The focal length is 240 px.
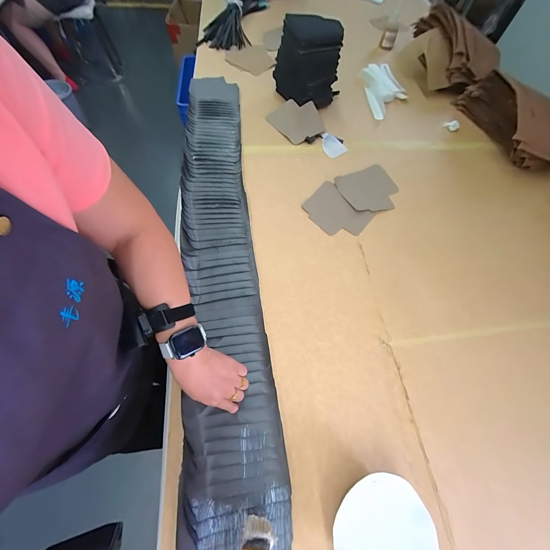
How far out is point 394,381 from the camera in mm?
484

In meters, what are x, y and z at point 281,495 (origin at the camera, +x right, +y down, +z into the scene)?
(0.011, 0.359, 0.393)

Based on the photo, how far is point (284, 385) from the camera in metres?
0.466

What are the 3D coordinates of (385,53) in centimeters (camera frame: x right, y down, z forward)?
(47.6, -95.1, 103.5)

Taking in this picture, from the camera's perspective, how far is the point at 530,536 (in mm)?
398

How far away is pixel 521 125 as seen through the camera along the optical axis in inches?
26.94

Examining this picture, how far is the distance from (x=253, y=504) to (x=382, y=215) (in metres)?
0.683

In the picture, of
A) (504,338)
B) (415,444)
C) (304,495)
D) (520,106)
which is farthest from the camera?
(520,106)

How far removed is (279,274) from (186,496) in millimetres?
420

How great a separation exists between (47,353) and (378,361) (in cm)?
51.6

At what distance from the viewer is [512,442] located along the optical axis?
45.8 centimetres

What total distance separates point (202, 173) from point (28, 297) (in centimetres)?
60.9

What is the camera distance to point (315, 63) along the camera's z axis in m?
0.724

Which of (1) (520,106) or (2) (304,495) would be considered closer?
(2) (304,495)

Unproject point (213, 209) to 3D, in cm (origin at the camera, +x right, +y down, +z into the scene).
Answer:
(-16.4, -17.3, 63.7)

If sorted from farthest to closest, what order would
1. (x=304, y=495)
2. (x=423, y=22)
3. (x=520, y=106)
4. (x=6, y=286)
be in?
(x=423, y=22), (x=520, y=106), (x=304, y=495), (x=6, y=286)

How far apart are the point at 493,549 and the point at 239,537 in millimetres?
404

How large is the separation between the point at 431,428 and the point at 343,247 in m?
0.408

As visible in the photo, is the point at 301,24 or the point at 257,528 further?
the point at 301,24

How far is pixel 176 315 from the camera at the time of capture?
347 millimetres

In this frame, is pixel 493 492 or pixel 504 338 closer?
pixel 493 492

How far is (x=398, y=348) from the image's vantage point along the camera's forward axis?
1.673ft

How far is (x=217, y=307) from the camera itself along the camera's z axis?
1.734ft
